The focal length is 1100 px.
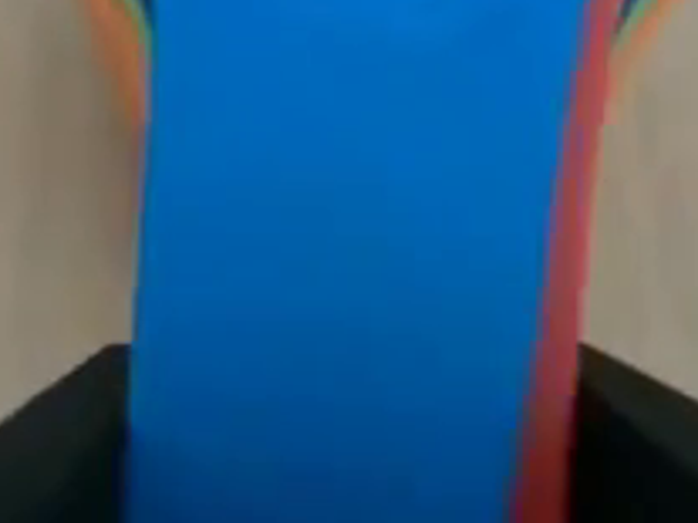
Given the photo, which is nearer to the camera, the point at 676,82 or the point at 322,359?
the point at 322,359

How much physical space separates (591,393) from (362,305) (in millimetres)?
24

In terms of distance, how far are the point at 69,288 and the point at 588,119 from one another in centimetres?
9.1

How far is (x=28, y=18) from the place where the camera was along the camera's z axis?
17.1 centimetres

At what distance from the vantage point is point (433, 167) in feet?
0.283

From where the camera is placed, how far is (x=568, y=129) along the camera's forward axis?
88 mm

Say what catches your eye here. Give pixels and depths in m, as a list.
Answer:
- measuring cups [369,92]: 0.087 m

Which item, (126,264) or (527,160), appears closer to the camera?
(527,160)

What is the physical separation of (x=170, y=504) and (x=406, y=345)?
0.022m

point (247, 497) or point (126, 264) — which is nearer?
point (247, 497)

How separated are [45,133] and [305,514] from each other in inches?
3.89

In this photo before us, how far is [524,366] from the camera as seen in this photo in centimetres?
8.6

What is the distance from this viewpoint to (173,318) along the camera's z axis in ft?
0.279

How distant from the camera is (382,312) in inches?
3.35

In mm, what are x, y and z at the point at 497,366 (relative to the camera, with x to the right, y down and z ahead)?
(11, 8, 86)

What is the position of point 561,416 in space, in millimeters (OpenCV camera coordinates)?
(16, 12, 89)

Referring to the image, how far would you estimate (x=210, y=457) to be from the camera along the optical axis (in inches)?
3.33

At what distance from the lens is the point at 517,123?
8.7cm
